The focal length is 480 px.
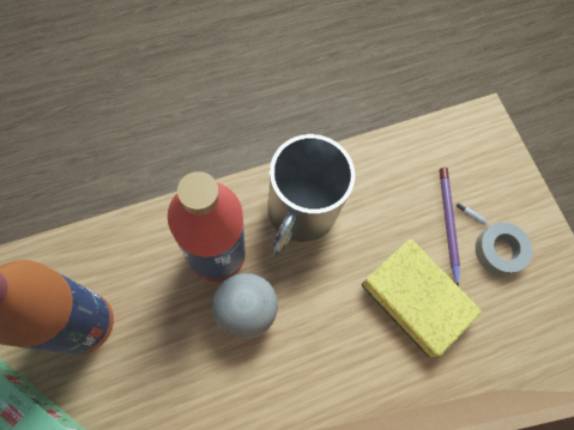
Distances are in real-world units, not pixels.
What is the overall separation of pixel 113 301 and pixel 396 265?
306mm

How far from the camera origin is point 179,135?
4.463 ft

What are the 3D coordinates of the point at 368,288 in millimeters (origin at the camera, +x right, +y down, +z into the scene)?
(90, 80, 521)

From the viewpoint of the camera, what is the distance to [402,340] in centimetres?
51.9

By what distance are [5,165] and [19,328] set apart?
1119 mm

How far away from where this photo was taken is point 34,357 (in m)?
0.490

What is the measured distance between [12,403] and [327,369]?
30.3 centimetres

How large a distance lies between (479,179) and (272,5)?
1154 mm

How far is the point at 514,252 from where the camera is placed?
556 millimetres

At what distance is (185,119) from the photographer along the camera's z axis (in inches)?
54.28

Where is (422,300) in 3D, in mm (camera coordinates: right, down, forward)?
(144, 91, 504)

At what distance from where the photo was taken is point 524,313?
0.538 meters

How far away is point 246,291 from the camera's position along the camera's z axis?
1.511 feet

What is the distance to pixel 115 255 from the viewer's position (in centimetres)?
53.0
